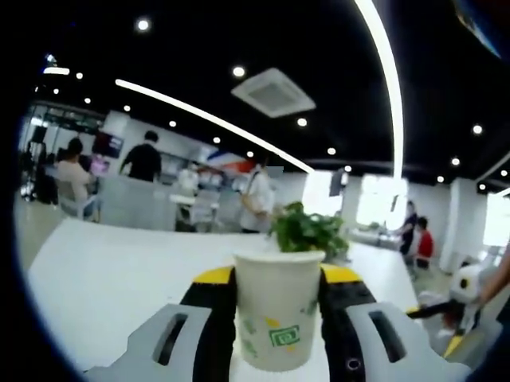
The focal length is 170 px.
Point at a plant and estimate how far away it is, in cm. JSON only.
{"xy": [306, 230], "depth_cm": 65.6}
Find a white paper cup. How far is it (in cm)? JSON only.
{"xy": [276, 309], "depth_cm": 7.9}
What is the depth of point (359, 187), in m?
5.081
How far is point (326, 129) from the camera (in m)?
3.341
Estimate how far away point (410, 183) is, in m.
3.986
